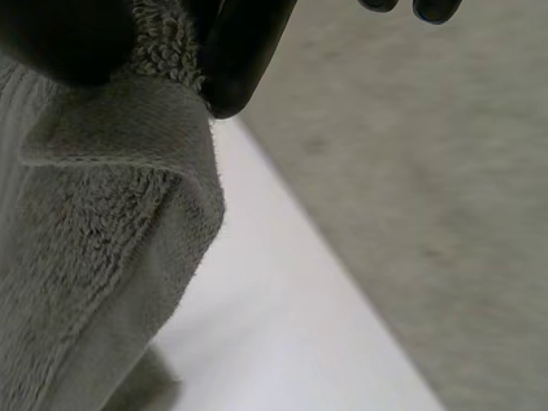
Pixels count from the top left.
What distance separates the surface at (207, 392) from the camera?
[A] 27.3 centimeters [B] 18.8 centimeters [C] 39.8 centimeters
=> C
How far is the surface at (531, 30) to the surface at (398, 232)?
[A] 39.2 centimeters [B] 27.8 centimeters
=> B
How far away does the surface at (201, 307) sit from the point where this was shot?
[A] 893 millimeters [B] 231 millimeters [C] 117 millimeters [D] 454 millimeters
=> D
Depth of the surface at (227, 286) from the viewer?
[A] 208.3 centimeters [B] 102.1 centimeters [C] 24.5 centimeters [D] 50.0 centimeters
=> D
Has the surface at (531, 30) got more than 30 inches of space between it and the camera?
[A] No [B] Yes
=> A
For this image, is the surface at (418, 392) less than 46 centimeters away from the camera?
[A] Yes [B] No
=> B
